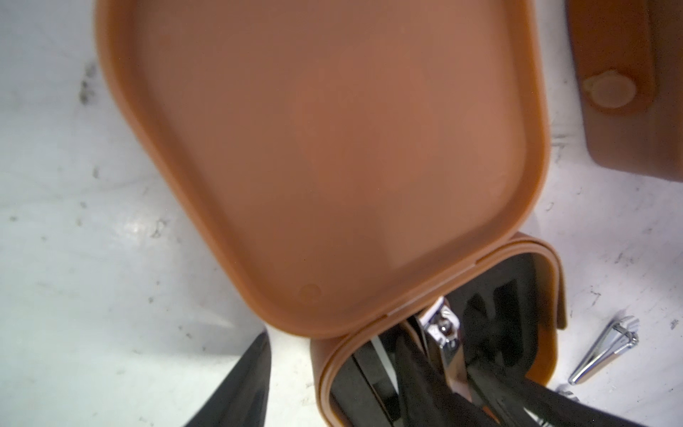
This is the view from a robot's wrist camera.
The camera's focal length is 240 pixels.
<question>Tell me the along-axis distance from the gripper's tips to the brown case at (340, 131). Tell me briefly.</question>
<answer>Looks like 6mm.</answer>
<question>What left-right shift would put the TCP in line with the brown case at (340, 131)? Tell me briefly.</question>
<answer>1mm right.</answer>
